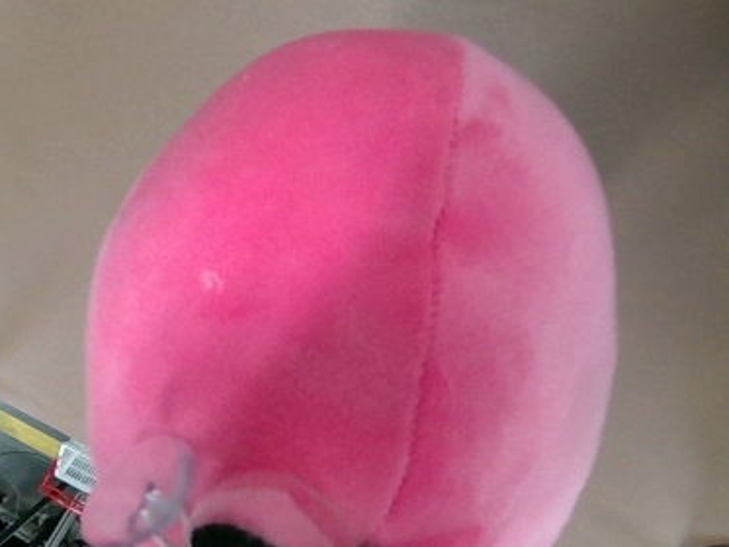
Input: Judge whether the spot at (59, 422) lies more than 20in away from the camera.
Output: Yes.
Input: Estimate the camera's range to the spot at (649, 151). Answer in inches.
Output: Approximately 19.5in.
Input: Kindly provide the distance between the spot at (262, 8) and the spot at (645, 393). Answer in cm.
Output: Approximately 45.0cm.
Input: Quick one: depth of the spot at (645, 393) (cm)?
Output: Approximately 66.8cm.
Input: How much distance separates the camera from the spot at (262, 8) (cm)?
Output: Approximately 51.5cm.
